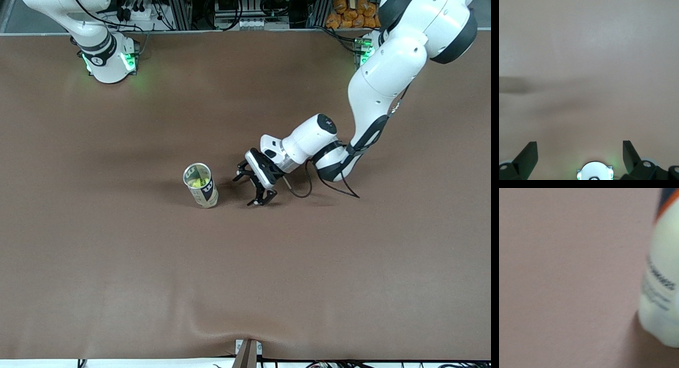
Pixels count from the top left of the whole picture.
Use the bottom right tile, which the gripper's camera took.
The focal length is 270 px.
[request] the spot at pixel 592,202 further than 700 mm from cam
Reply YES or NO.
[reply] NO.
[request] how far away is the spot at pixel 642,321 from the camera in this shot
Give it in mm.
[reply] 218 mm.
[request] Which is nearer to us in this shot, the spot at pixel 644,208 or the spot at pixel 502,340?
[reply] The spot at pixel 502,340.
